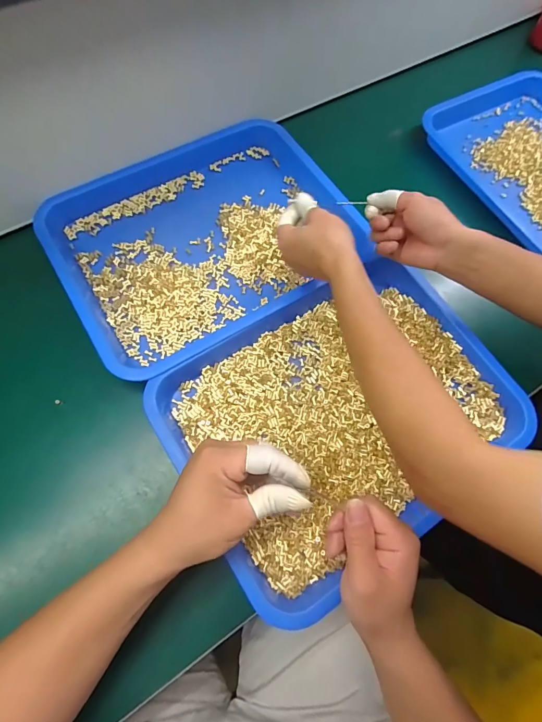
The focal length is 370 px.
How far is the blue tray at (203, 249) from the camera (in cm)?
50.9
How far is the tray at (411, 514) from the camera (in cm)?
43.6
